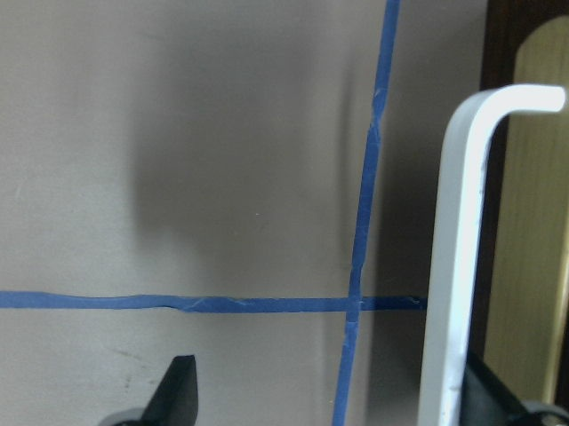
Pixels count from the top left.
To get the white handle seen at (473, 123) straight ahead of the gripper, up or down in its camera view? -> up
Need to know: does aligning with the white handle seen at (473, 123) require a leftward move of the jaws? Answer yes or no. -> No
